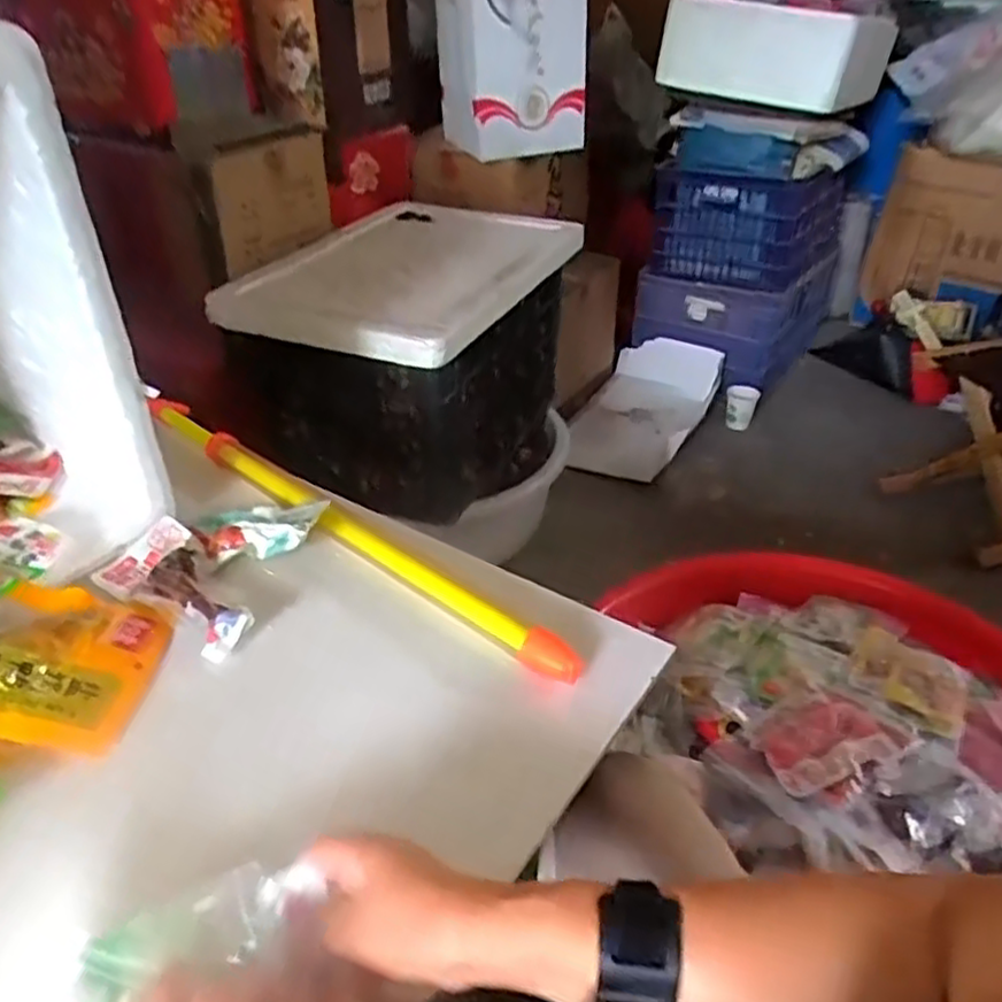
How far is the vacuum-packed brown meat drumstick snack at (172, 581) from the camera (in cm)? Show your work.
Opposite edges: (127, 547), (245, 632)
Real size ~ 11.7 cm
Size in pixels = sqrt((245 - 127)**2 + (632 - 547)**2) = 145 px
Focal length ~ 790 px
Distance = focal length * real size / size in pixels = 790 * 11.7 / 145 = 63.7 cm
